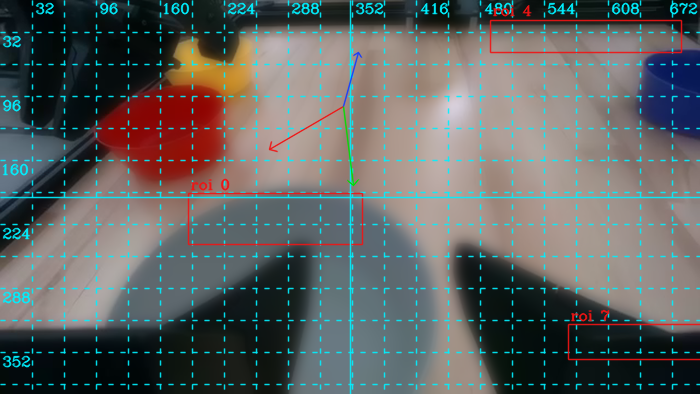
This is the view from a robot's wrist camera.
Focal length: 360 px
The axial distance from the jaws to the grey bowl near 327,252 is 11.9 centimeters.
